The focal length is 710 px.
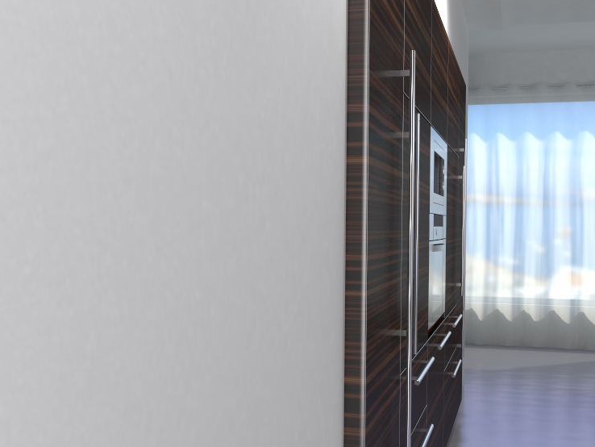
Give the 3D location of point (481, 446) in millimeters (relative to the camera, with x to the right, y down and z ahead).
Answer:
(1197, 1449, 4549)

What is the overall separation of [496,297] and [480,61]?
284 centimetres

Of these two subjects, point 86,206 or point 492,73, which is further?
point 492,73

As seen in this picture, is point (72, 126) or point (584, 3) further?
point (584, 3)

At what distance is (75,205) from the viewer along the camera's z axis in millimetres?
785

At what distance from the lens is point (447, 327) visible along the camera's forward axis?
13.7ft

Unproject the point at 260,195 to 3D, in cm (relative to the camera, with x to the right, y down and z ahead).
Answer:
(-7, -5, 132)

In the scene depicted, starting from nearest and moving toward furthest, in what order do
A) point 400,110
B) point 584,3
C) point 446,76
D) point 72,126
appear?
point 72,126
point 400,110
point 446,76
point 584,3

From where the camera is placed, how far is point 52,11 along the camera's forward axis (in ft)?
2.45

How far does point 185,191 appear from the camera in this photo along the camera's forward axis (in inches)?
40.8

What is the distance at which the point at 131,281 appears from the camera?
90cm

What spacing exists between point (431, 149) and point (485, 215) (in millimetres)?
5331

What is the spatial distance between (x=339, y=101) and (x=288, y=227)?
53cm

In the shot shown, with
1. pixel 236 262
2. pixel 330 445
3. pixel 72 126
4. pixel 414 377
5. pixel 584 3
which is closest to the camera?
pixel 72 126

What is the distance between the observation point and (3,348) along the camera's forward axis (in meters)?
0.68

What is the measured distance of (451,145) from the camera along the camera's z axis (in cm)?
433

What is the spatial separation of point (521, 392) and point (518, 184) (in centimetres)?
306

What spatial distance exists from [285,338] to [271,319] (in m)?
0.10

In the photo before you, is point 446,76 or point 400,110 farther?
point 446,76

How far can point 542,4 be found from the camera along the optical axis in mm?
5628

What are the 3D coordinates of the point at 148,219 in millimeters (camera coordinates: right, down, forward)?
(-191, -4, 936)

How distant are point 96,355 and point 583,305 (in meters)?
8.19

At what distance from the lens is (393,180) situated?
2349 mm
